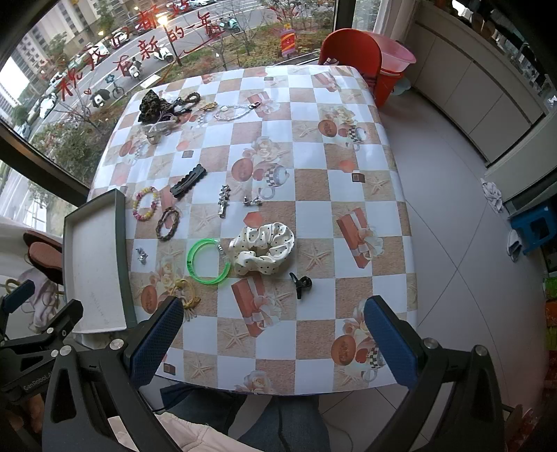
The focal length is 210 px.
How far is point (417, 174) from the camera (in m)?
0.988
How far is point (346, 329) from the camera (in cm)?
30.8
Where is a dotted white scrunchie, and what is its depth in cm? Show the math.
Pixel: (275, 236)
Edges: (229, 254), (293, 245)
Apparent size = √((293 - 229)² + (254 - 245)²) = 65 px
Real size ≈ 9.9 cm
Distance from the camera = focal length · real size / apparent size = 210 · 9.9 / 65 = 32.0 cm
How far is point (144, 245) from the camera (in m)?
0.365
